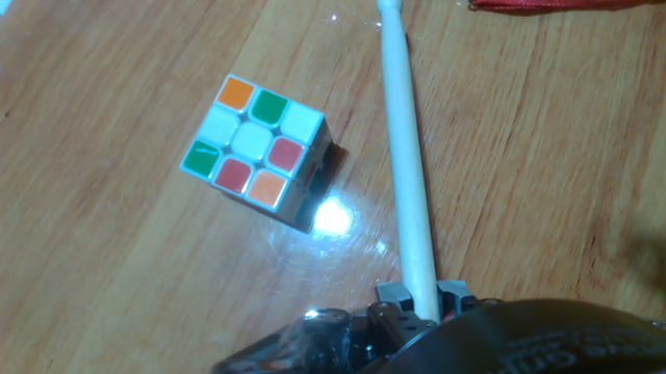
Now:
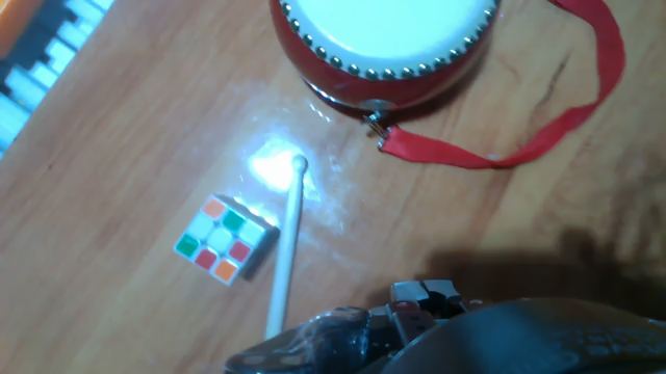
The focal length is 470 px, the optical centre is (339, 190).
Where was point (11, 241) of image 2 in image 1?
out of view
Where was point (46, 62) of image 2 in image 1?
out of view
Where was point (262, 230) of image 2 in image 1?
[318, 113]
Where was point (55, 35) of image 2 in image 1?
out of view
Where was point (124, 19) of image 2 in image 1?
out of view
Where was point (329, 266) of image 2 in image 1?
[431, 193]
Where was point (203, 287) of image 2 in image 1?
[238, 261]
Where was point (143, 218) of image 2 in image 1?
[133, 173]
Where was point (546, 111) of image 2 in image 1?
out of view
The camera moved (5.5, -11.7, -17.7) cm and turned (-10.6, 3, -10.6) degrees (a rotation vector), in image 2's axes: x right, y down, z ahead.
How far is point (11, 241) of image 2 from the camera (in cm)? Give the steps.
In image 1: out of view, so can't triangulate
Depth by eye ≈ 45.6 cm
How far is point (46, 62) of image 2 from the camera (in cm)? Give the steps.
In image 1: out of view, so can't triangulate
Depth by eye ≈ 45.5 cm
